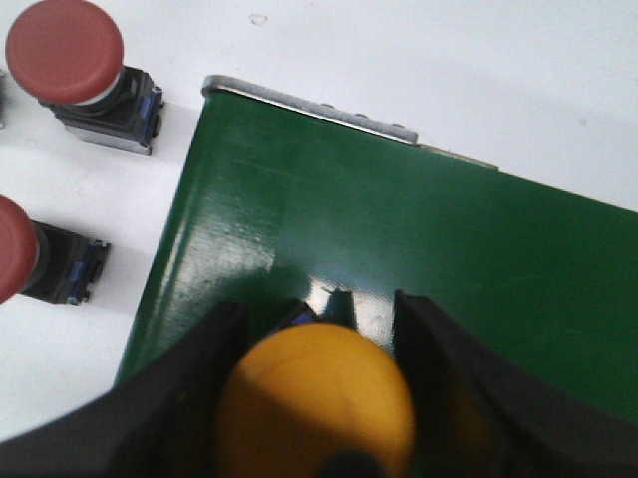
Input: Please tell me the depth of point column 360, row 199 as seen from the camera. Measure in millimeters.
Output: 174 millimeters
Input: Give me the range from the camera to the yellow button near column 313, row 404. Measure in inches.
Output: 3.6 inches
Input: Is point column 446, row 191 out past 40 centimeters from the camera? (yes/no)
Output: no
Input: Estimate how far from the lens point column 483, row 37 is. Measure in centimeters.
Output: 26.7 centimeters
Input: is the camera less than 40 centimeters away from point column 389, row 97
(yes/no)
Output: yes
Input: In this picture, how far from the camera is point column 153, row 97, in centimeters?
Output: 22.1 centimeters
